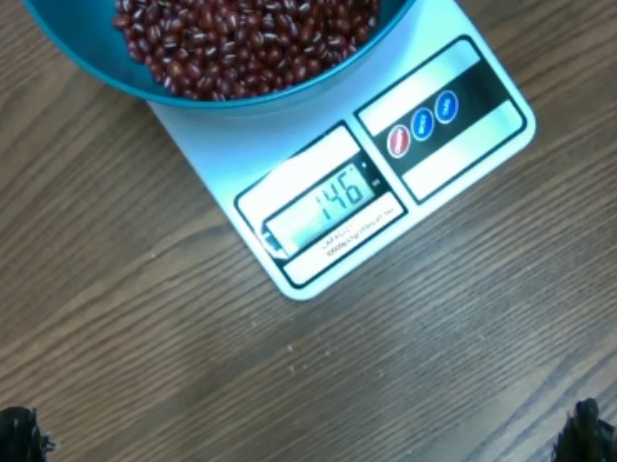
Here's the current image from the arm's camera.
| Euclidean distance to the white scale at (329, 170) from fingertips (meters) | 0.19 |
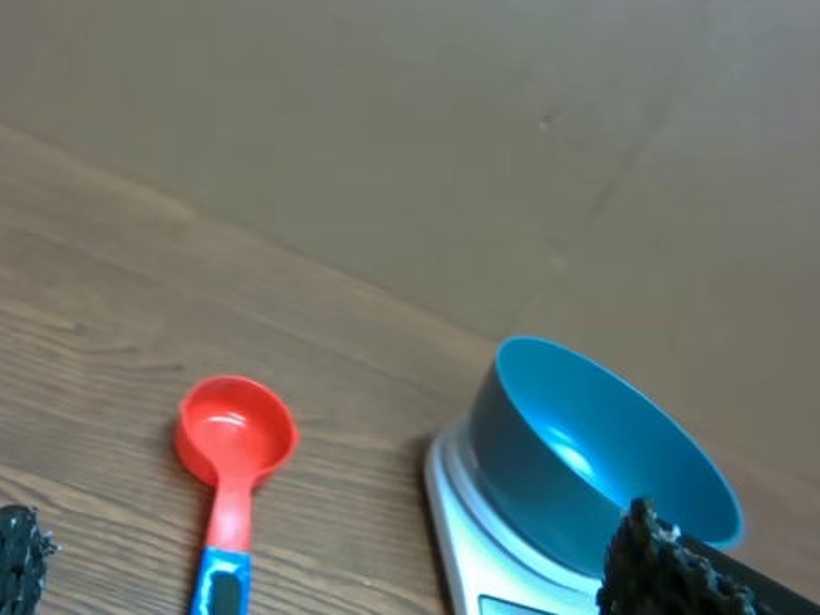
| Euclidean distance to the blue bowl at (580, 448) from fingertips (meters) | 0.39 |
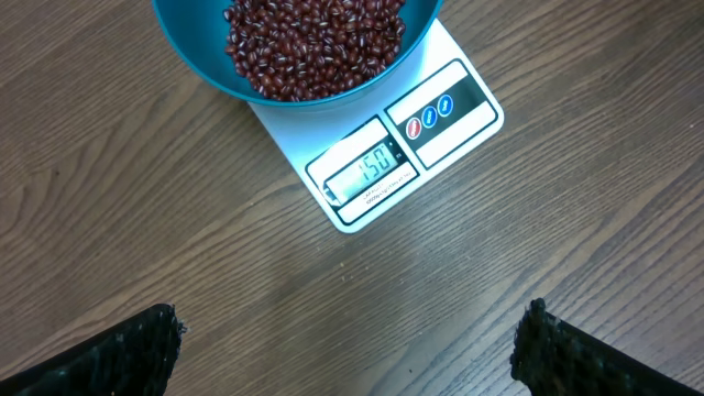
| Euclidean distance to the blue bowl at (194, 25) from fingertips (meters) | 0.22 |
